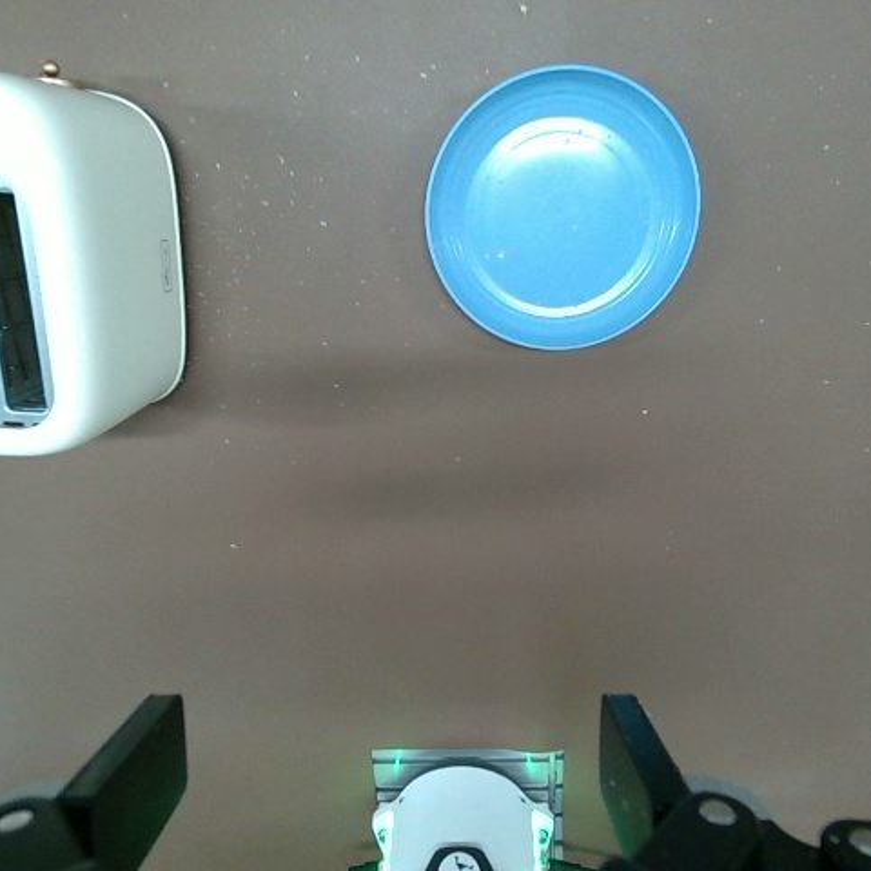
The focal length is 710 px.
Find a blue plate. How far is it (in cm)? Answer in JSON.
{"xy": [565, 180], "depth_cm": 51.8}
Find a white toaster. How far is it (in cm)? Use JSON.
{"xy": [17, 225], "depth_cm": 42.4}
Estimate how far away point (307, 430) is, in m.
0.600
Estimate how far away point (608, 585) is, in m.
0.641
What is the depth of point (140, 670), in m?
0.690
